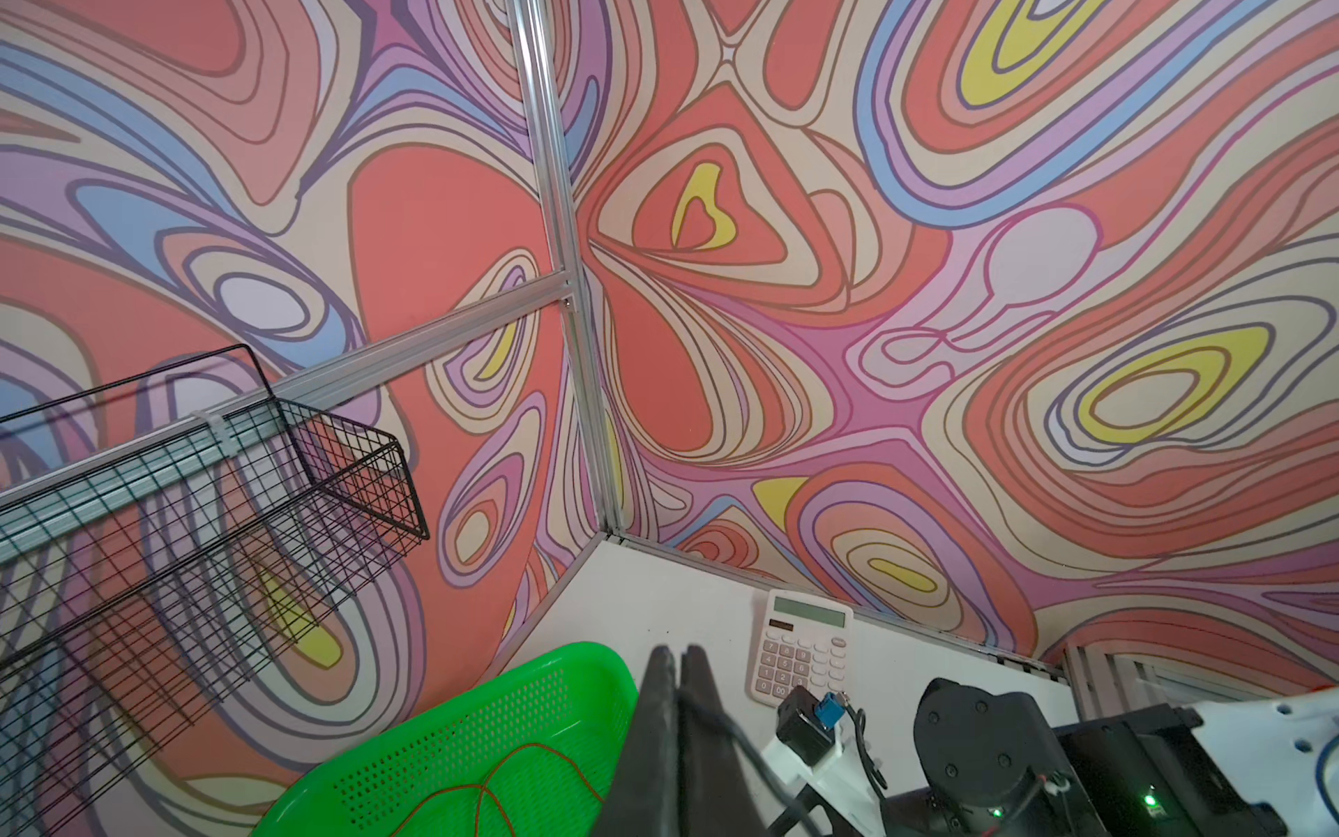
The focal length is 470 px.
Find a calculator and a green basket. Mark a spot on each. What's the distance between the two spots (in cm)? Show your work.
Calculator: pixel (806, 623), depth ≈ 66.1 cm
Green basket: pixel (504, 762), depth ≈ 55.7 cm
Difference in the image plane ≈ 40.6 cm
Depth difference = 66.1 − 55.7 = 10.4 cm
Distance = √(difference in the image plane² + depth difference²) = √(40.6² + 10.4²) = 41.9 cm
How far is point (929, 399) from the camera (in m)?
0.57
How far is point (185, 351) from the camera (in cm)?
37.2
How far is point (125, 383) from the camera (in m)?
0.34
